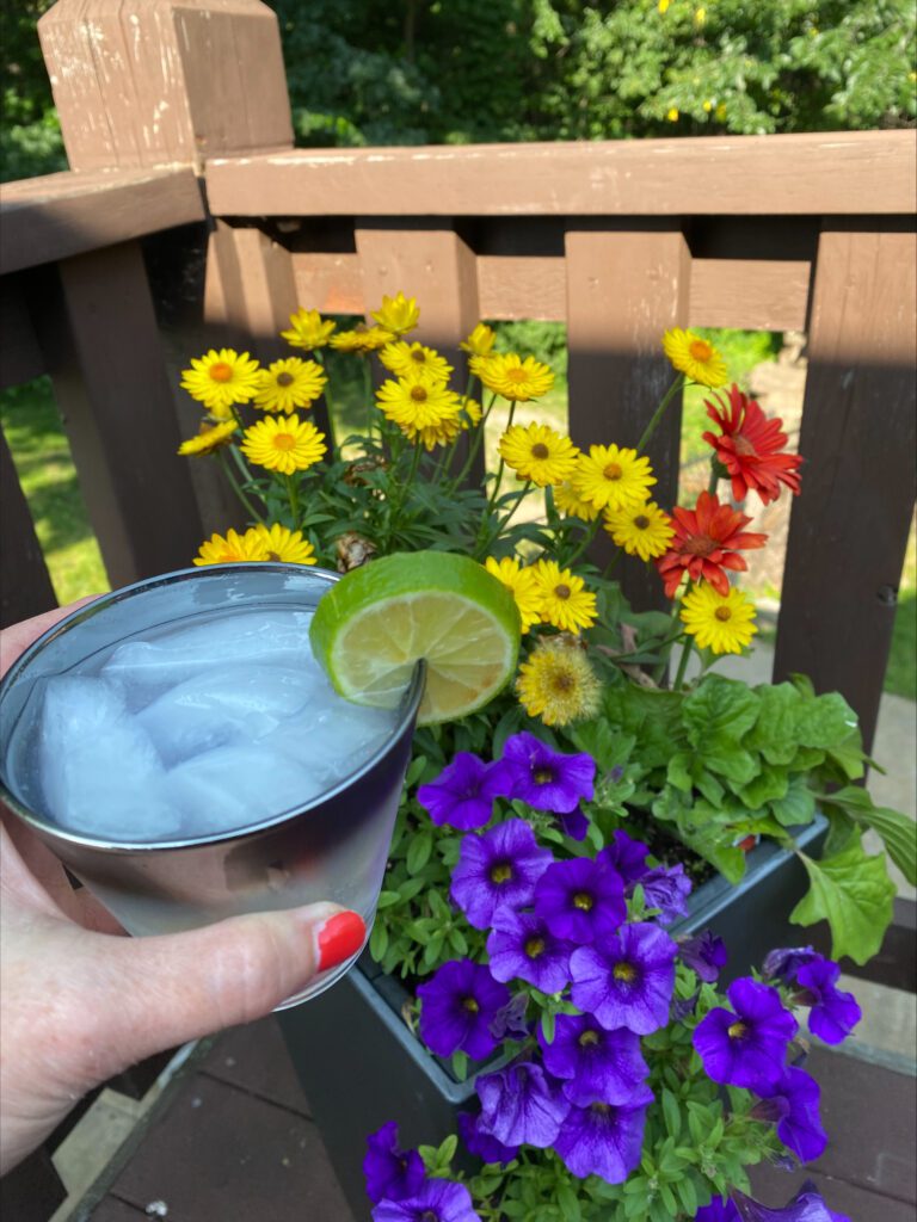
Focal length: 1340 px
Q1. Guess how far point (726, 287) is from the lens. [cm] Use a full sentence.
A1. The distance between the lens and point (726, 287) is 68.4 centimeters.

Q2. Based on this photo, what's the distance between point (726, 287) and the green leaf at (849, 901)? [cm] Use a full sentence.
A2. Going straight from point (726, 287) to the green leaf at (849, 901) covers 31.0 centimeters.

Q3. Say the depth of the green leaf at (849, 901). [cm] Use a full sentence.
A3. Relative to the camera, the green leaf at (849, 901) sits at a depth of 62.8 centimeters.

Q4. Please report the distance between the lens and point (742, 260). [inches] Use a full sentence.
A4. Point (742, 260) sits 26.6 inches from the camera.

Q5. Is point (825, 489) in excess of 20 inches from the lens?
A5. Yes

